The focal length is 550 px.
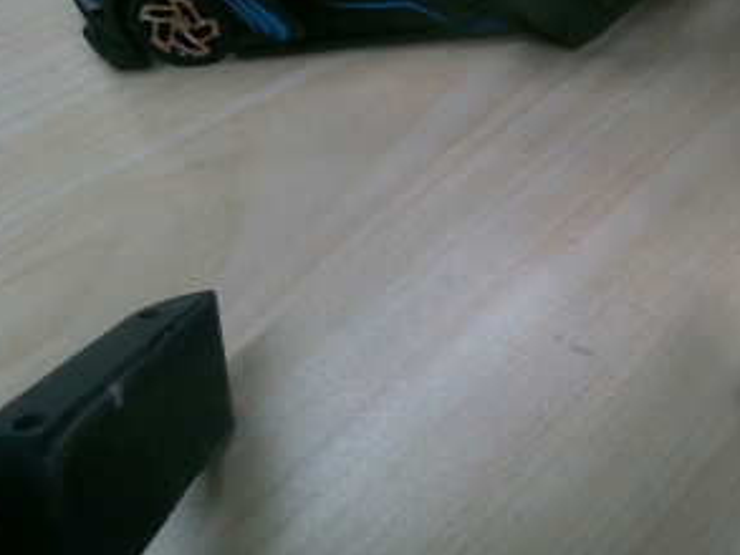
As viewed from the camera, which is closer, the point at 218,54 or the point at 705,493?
the point at 705,493

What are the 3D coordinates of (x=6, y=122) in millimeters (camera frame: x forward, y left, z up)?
(138, 83, 36)

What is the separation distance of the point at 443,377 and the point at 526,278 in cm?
2.6

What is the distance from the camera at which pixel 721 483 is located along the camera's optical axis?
8.5 centimetres

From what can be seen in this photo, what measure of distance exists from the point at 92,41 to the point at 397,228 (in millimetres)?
88

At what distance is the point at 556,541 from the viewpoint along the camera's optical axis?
0.09 m

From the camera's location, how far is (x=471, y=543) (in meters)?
0.09

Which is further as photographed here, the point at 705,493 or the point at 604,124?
the point at 604,124

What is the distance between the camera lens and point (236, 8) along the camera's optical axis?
130mm

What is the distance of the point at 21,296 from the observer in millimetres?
116

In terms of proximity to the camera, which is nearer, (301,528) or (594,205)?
(301,528)

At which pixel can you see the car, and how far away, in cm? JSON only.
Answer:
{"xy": [284, 11], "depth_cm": 13.0}

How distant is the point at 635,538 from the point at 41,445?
8.3cm

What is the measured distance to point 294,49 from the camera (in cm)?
13.9

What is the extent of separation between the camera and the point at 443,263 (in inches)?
4.31

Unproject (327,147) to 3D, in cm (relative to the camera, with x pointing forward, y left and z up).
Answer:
(12.5, 0.9, 2.9)

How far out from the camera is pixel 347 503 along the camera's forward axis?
0.09m
